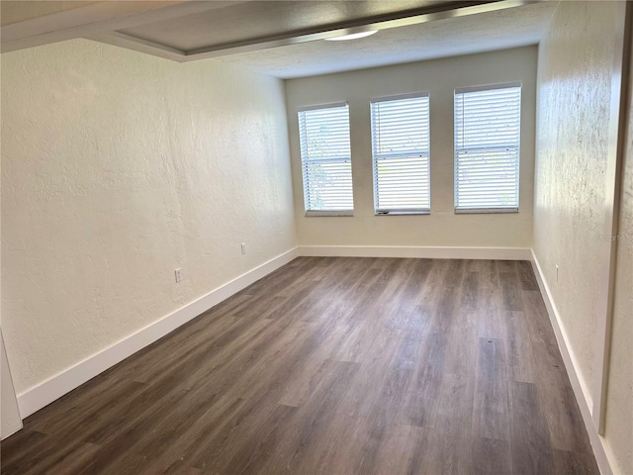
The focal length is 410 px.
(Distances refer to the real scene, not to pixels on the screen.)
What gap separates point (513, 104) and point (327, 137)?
90.3 inches

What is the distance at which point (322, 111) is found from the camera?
558 centimetres

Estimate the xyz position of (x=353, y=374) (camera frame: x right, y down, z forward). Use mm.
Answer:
(236, 872, 2629)

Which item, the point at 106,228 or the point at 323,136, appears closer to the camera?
the point at 106,228

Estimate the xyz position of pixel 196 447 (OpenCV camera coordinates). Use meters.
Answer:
(-0.59, 1.04, 2.04)

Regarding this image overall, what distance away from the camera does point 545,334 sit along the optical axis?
117 inches

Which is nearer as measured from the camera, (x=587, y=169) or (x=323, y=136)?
(x=587, y=169)

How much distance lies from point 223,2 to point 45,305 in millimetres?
2074

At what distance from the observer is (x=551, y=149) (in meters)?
3.31

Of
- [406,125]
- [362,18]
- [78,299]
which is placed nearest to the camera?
[362,18]

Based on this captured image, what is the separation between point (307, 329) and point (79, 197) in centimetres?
192

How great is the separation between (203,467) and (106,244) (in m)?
1.71

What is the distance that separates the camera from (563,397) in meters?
2.24

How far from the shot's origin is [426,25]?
349 centimetres

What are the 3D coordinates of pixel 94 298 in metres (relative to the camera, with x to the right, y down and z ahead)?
(-1.52, 0.42, 2.82)

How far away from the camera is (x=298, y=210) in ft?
19.5

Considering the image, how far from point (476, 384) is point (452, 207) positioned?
3.14m

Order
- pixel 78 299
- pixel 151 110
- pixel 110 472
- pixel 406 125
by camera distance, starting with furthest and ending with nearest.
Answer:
pixel 406 125 > pixel 151 110 > pixel 78 299 > pixel 110 472

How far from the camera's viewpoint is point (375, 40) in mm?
3861

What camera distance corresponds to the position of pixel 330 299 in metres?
4.08

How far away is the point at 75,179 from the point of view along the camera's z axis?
105 inches

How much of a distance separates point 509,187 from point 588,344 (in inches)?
131

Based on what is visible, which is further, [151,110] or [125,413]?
[151,110]
